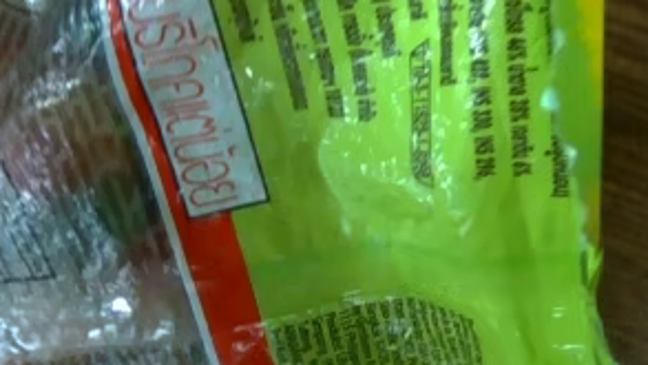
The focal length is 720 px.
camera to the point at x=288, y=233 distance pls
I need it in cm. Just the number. 10.7
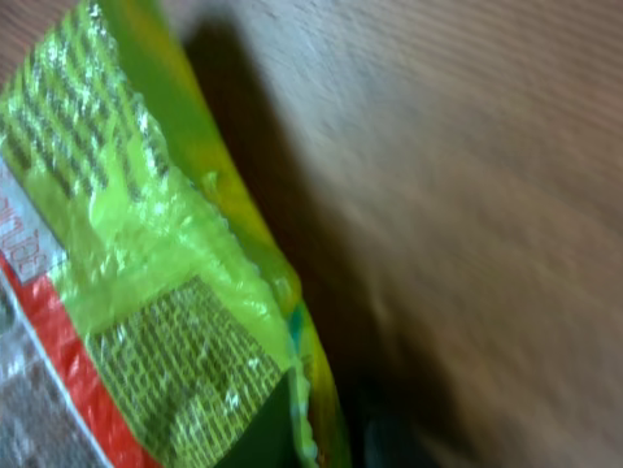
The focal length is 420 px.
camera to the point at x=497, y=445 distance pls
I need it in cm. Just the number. 8.5
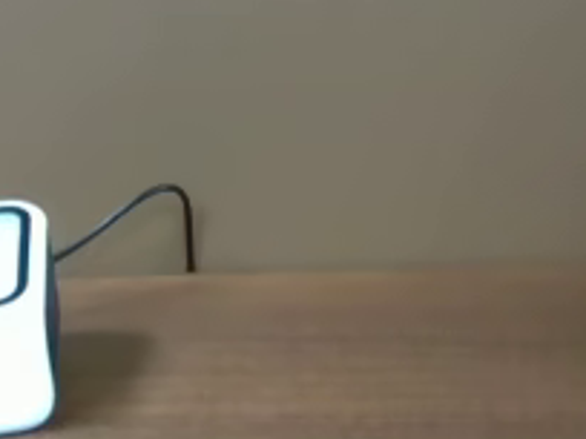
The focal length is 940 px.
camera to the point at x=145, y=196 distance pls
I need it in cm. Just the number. 62.9
